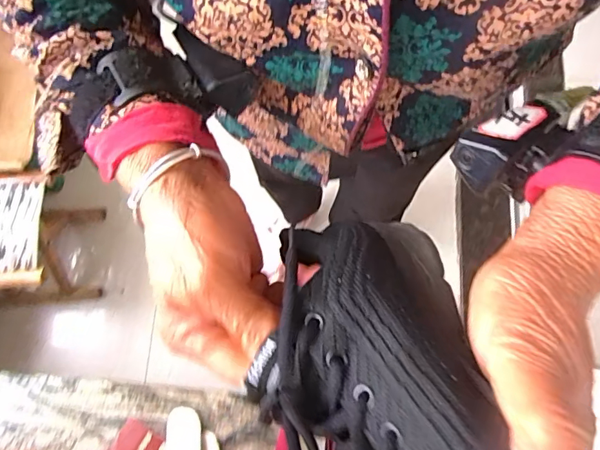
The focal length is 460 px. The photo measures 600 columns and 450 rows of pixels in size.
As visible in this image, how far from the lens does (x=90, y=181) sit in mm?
1290

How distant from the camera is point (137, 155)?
0.799 feet

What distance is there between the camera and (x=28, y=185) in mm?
992

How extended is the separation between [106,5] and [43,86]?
0.205 feet

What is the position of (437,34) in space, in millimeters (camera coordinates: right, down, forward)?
(64, -90, 224)

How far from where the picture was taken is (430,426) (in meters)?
0.158

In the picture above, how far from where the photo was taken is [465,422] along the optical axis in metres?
0.154

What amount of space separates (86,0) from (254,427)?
2.044 ft

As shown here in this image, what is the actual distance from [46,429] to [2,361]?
1.800ft

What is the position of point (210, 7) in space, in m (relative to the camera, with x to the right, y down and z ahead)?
(-0.046, -0.110, 0.233)

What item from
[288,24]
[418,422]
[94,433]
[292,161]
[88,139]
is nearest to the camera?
[418,422]

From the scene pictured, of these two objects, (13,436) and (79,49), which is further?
(13,436)

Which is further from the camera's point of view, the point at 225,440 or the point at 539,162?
the point at 225,440

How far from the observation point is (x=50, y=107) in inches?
10.78

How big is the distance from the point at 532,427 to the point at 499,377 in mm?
24

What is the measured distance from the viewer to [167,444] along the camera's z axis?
0.695 metres

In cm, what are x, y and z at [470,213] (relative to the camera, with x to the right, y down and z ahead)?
(46.1, -3.2, 128.9)

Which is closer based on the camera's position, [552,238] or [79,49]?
[552,238]

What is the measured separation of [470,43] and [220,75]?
138 millimetres

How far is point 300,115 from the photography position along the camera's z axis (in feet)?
1.038

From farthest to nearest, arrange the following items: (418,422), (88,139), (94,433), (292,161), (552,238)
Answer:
(94,433) → (292,161) → (88,139) → (552,238) → (418,422)

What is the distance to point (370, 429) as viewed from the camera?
0.581 ft

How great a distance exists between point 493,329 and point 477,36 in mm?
137
